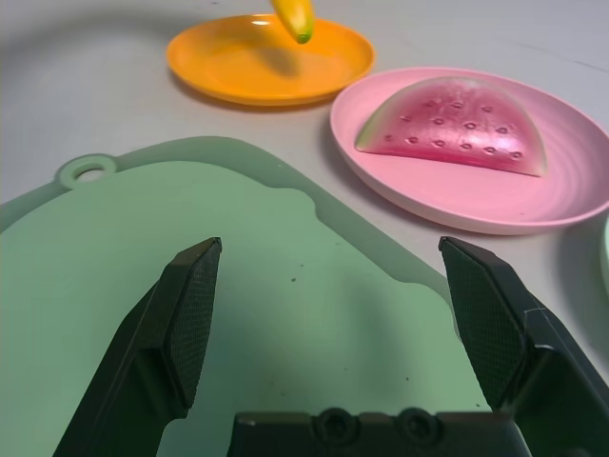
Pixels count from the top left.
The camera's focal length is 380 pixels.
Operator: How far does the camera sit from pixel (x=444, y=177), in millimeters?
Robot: 263 millimeters
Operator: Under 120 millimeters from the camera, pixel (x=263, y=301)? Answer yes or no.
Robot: No
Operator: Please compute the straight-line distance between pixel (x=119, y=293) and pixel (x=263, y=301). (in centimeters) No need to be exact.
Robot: 7 centimeters
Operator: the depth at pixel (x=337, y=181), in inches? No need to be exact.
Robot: 11 inches
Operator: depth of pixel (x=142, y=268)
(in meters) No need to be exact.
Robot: 0.20 meters
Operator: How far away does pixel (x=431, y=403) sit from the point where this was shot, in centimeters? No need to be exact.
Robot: 16 centimeters
